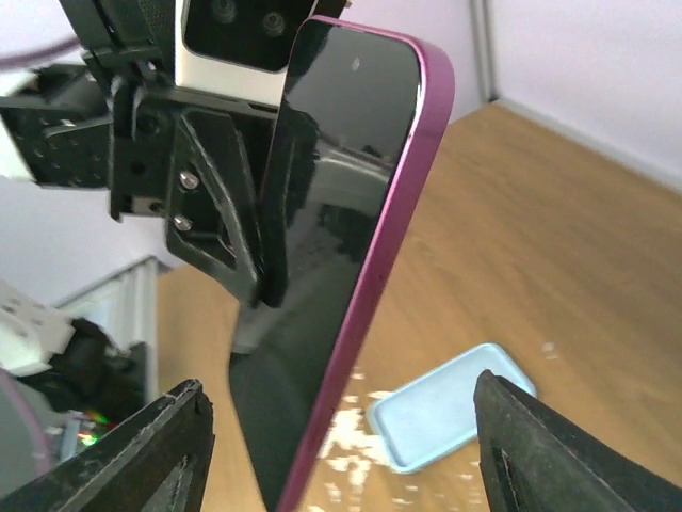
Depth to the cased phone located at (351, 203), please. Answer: About 3.7 in.
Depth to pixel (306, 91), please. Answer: About 4.5 in.
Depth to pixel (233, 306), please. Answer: About 24.6 in.
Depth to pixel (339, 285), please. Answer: About 3.8 in.
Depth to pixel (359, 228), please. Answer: About 3.5 in.
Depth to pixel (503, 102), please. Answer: About 30.0 in.
